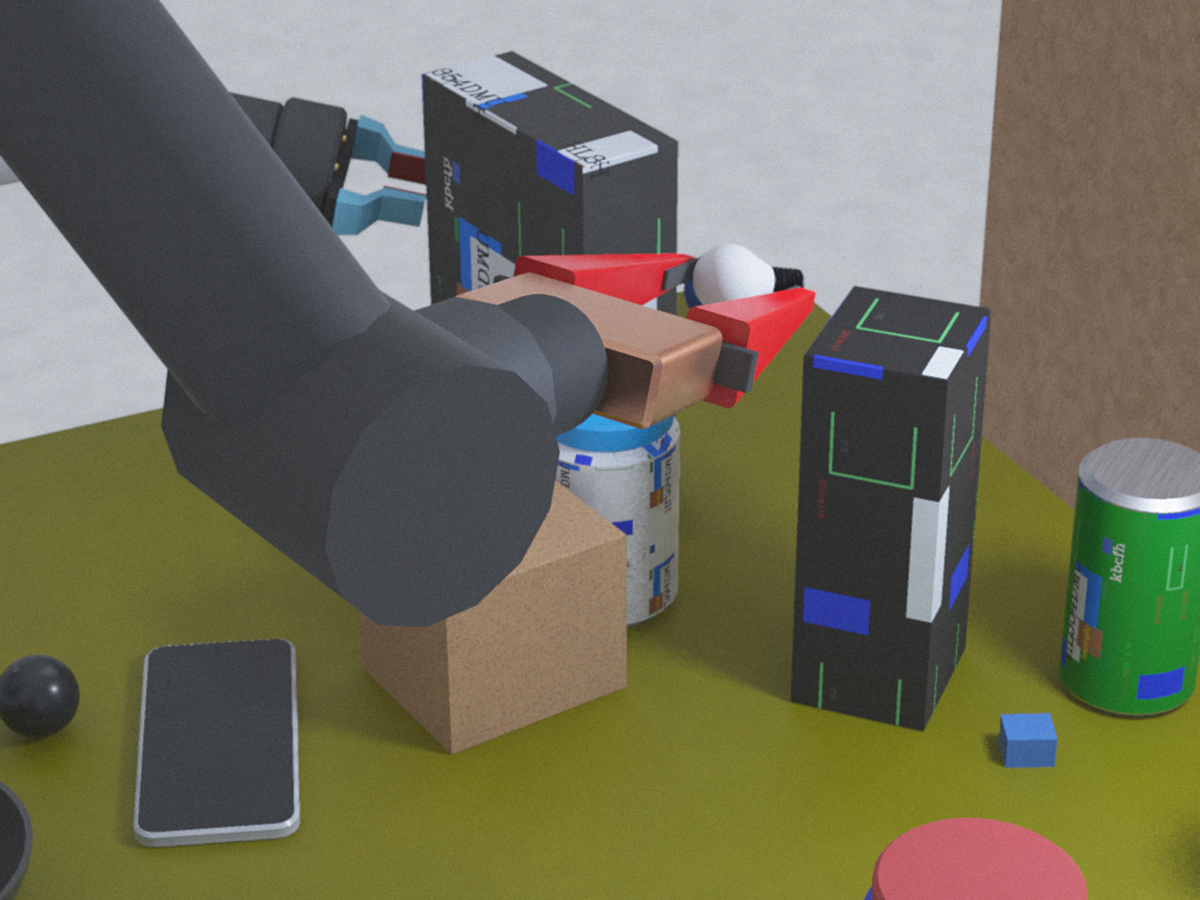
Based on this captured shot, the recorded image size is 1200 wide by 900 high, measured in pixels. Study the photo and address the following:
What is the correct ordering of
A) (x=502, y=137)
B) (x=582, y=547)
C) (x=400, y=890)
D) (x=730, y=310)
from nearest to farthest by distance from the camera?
(x=730, y=310) < (x=400, y=890) < (x=582, y=547) < (x=502, y=137)

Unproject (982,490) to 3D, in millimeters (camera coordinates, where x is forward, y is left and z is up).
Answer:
(1461, -211, -22)

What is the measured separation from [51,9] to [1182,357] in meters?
1.02

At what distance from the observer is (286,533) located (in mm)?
754

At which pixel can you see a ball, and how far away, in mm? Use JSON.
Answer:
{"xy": [38, 696], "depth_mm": 1240}

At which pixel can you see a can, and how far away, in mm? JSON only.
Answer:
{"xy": [1134, 579], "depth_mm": 1231}

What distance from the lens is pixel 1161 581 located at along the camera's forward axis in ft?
4.04

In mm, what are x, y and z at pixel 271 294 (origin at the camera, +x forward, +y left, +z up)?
(747, 93, 44)

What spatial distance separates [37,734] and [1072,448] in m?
0.77

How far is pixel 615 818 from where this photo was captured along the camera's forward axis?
3.961 feet

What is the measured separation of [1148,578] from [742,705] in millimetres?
204

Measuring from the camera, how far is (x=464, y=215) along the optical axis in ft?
4.79

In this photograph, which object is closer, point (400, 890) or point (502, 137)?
point (400, 890)

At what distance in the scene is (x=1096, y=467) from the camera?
123.9 cm

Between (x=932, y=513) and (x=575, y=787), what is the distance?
0.683ft

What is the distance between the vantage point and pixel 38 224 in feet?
11.63

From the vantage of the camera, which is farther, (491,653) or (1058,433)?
(1058,433)

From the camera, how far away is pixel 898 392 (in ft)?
3.88

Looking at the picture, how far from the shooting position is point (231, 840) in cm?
119.2
